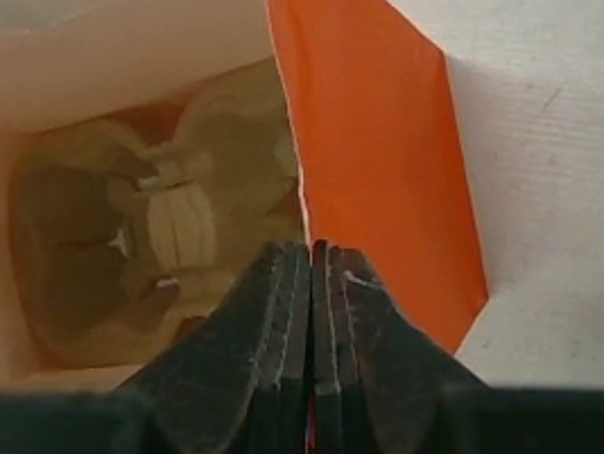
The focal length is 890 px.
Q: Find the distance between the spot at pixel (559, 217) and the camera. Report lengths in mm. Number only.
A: 382
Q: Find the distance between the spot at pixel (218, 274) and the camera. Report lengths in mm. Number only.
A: 365
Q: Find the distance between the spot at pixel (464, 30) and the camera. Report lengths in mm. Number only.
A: 391
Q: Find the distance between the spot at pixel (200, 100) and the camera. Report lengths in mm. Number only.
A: 354
